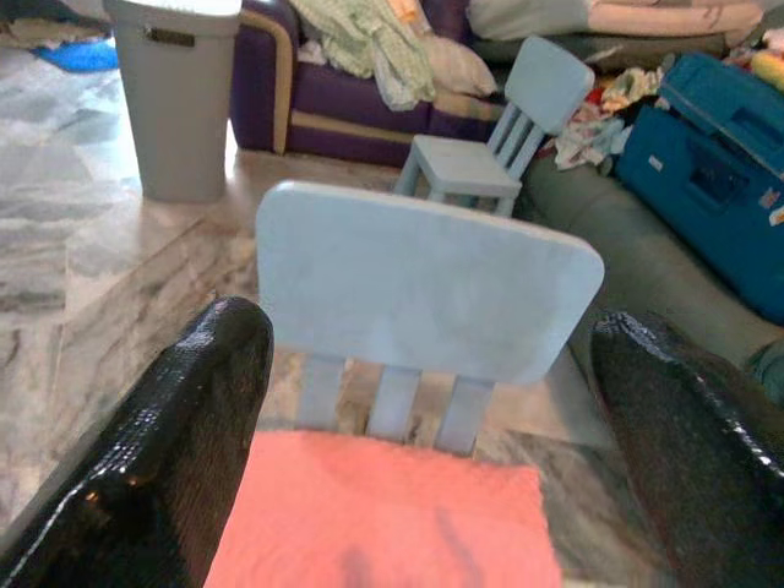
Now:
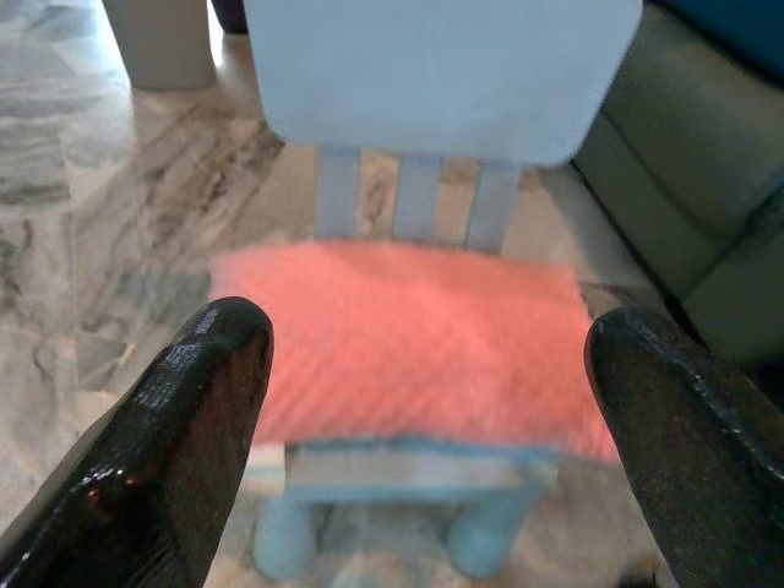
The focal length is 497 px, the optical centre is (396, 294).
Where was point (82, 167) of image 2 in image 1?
[82, 276]
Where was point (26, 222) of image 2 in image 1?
[16, 332]
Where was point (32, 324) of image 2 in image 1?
[1, 448]
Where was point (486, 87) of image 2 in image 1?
[466, 320]
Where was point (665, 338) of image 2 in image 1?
on the gripper
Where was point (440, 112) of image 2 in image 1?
[423, 336]
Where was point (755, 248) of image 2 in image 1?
hidden
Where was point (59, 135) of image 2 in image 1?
[65, 240]
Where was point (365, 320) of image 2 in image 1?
[333, 537]
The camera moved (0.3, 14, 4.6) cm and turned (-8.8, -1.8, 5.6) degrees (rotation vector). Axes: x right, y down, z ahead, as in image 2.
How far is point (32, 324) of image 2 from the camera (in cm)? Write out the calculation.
In image 1: (1, 448)
Lens distortion: small
Corrected for the turn = (1, 448) rotated by (8.8, 1.8, -5.6) degrees = (53, 399)
Parallax in y = 399 - 324 = 75 px
Pixels from centre = 399 - 294 = 105 px
Depth = (focal length × move down - pixels from centre × move ahead) / parallax = (497 × 14 - 105 × 4.6) / 75 = (6958 - 483) / 75 = 6475 / 75 = 86.3 cm
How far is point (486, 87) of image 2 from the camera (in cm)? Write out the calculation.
In image 1: (466, 320)
Lens distortion: small
Corrected for the turn = (466, 320) rotated by (8.8, 1.8, -5.6) degrees = (481, 236)
Parallax in y = 236 - 87 = 149 px
Pixels from centre = 236 - 294 = -58 px
Depth = (focal length × move down - pixels from centre × move ahead) / parallax = (497 × 14 - (-58) × 4.6) / 149 = (6958 - (-266.8)) / 149 = 7224.8 / 149 = 48.5 cm
